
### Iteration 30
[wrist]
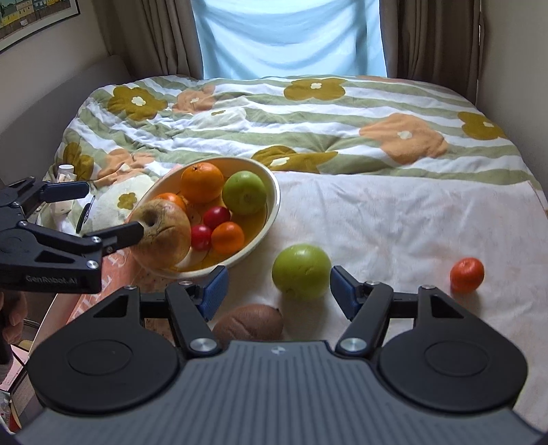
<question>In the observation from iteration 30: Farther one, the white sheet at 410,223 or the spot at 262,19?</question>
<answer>the spot at 262,19</answer>
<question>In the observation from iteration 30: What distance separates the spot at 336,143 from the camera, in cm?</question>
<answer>74.7 cm</answer>

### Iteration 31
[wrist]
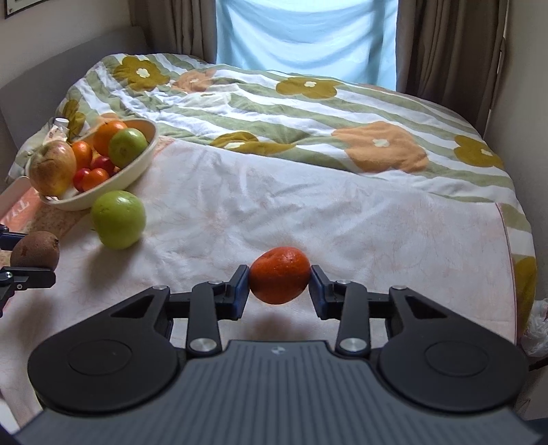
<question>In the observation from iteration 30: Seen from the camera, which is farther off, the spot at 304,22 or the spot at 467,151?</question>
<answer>the spot at 304,22</answer>
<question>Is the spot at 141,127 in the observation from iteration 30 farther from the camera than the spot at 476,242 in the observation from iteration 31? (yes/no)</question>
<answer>yes</answer>
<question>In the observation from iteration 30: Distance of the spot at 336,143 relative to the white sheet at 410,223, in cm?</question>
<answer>51.8 cm</answer>
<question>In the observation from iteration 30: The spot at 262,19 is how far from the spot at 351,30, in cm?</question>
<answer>52.4 cm</answer>
